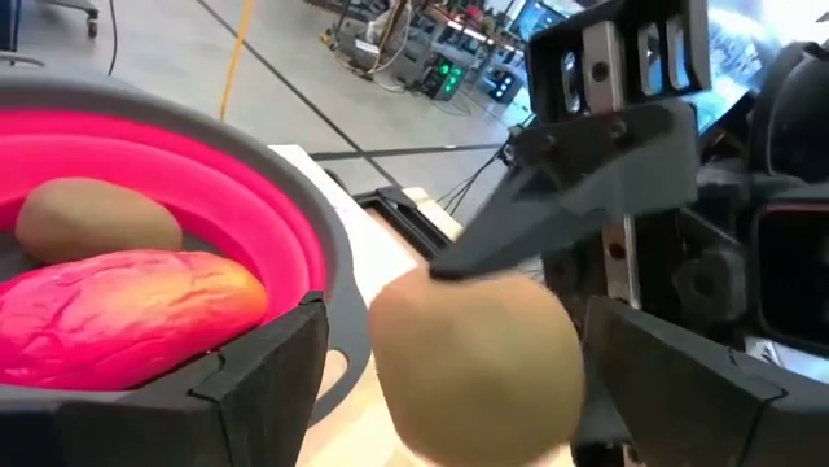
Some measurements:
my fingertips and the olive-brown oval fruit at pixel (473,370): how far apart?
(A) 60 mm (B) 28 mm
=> B
